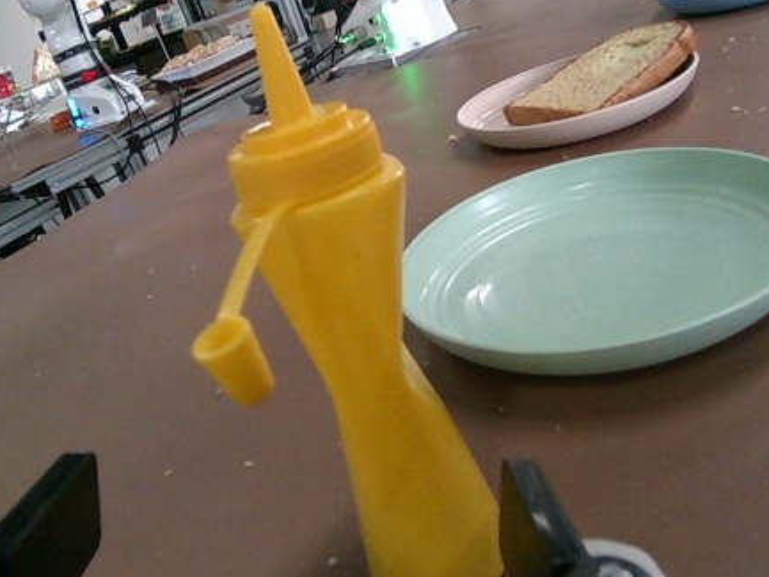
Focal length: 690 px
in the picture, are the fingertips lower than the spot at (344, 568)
No.
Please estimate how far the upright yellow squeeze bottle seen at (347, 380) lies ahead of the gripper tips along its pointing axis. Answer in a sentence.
The along-axis distance from the fingertips to the upright yellow squeeze bottle seen at (347, 380) works out to 12 millimeters.
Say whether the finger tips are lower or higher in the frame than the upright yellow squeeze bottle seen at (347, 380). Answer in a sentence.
In the frame, the finger tips appear lower than the upright yellow squeeze bottle seen at (347, 380).
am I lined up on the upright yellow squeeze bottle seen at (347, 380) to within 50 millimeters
Yes
